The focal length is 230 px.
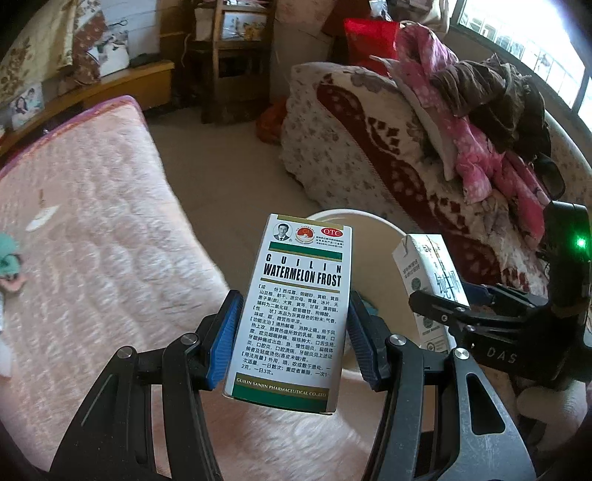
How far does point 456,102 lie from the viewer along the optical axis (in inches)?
13.66

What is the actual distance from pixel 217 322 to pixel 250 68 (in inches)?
58.77

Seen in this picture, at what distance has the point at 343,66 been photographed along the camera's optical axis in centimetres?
52.6

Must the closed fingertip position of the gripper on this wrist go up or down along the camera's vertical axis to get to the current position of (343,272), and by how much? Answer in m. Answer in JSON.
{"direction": "up", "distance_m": 0.019}

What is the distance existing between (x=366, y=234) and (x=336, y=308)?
317 mm

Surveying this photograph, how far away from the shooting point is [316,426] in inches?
4.67

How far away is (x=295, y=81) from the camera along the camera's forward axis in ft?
2.09

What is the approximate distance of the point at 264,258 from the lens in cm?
11.6

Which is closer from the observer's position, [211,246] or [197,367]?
[197,367]

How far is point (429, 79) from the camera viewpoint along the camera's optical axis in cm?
37.1

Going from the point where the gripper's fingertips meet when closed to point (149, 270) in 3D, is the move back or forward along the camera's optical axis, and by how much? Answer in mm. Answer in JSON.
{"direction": "forward", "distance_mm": 33}

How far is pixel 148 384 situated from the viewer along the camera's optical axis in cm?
6.0

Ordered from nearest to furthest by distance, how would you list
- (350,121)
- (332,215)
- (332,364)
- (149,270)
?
(332,364) < (149,270) < (332,215) < (350,121)

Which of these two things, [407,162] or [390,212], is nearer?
[407,162]

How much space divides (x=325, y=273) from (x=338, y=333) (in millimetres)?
31

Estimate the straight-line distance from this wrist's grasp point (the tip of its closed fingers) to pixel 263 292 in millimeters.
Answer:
30

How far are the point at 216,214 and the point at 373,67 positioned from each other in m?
0.79

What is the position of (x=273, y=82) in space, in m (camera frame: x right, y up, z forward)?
(-0.118, 0.972, 1.143)

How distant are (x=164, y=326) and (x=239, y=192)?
0.79 metres

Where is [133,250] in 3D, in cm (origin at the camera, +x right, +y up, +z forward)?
(-14.4, -0.8, 17.0)

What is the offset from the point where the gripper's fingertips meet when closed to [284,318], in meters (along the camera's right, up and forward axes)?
(-0.003, 0.000, -0.031)

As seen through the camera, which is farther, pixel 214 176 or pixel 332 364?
pixel 214 176

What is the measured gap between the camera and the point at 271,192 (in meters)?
0.91

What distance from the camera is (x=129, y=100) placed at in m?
0.38

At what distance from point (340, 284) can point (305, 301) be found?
20mm

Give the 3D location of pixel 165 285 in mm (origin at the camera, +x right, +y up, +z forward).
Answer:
(-102, -35, 160)

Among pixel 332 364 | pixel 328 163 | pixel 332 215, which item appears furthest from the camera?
pixel 328 163
